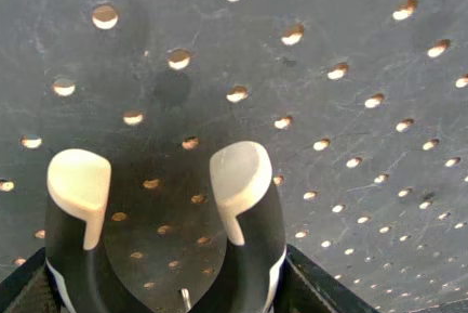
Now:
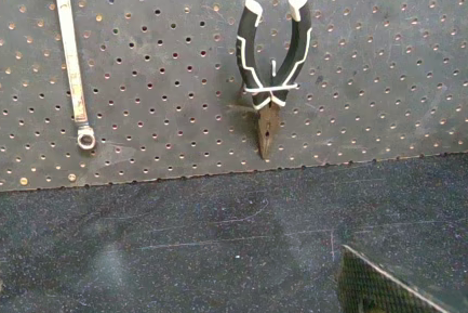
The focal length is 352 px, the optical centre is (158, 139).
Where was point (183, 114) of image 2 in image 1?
out of view
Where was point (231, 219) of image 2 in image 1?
out of view
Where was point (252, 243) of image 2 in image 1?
out of view
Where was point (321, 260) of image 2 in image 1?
out of view
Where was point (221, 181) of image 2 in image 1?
out of view
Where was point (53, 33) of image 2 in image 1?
out of view
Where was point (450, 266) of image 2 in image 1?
out of view
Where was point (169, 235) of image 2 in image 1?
out of view
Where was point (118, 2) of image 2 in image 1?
out of view
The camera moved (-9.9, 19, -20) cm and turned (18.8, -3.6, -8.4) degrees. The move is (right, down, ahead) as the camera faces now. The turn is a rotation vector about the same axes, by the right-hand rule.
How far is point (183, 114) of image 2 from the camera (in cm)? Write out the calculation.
In image 1: out of view, so can't triangulate
Estimated depth ≈ 34.9 cm
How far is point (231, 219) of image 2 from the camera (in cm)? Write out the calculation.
In image 1: out of view, so can't triangulate
Estimated depth ≈ 32.0 cm
